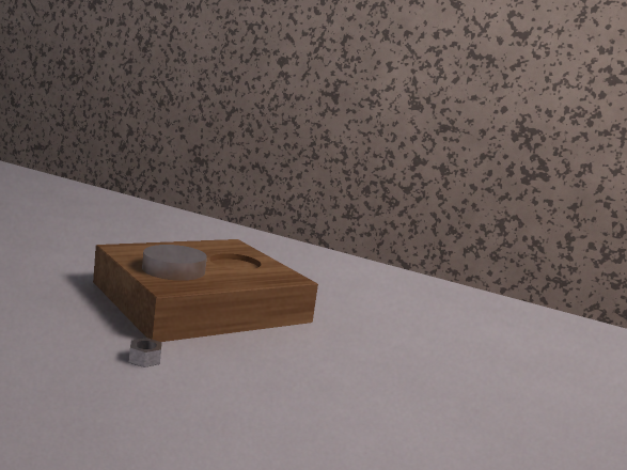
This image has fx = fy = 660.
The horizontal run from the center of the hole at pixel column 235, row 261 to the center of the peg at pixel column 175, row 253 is 0.041 m.
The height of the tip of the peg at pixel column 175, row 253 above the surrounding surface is 0.009 m.
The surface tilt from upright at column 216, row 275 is 90 deg.
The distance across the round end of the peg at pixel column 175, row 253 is 0.032 m.
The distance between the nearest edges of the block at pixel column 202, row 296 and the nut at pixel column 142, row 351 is 0.010 m.
